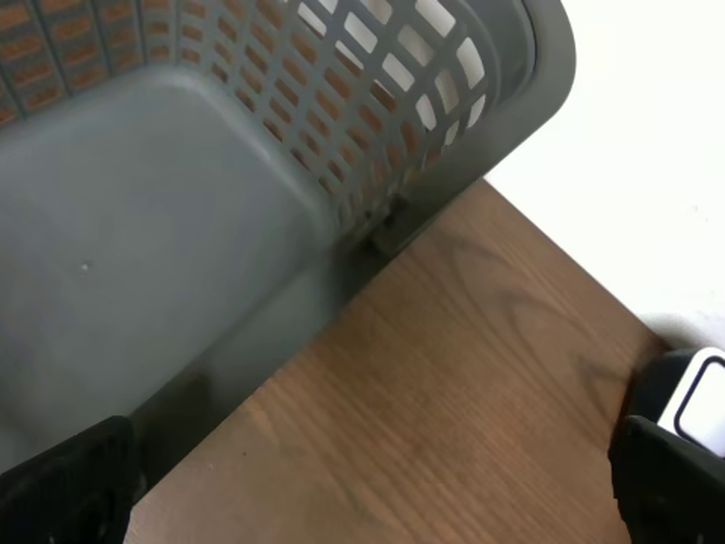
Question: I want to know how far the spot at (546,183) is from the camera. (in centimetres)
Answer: About 51.1 centimetres.

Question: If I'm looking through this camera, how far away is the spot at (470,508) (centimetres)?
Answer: 42.2 centimetres or so.

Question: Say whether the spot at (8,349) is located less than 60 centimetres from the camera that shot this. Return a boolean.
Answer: True

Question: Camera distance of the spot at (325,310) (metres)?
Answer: I'd say 0.150 metres.

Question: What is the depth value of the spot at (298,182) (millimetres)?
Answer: Roughly 422 millimetres from the viewpoint.

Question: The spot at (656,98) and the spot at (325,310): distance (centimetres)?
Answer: approx 37.4 centimetres

